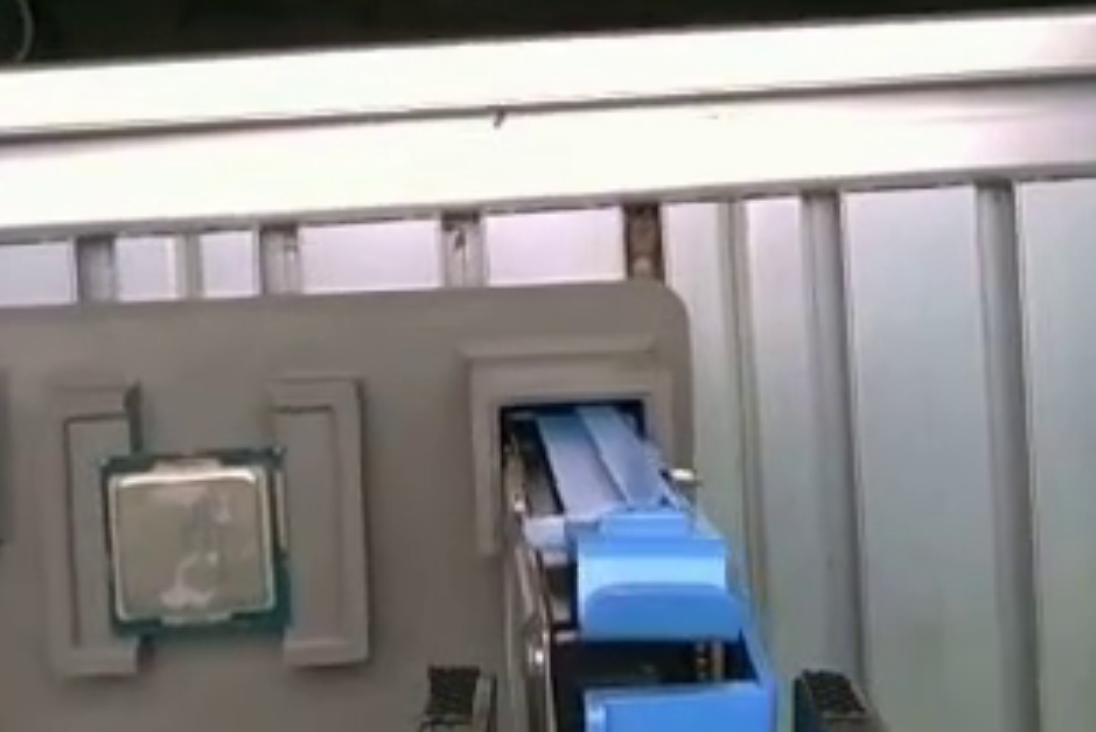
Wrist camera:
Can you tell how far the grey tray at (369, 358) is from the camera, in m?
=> 0.294
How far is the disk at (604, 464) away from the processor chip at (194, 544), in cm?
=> 10.5
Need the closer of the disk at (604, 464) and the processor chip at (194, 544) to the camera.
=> disk
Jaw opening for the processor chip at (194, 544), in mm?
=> 35
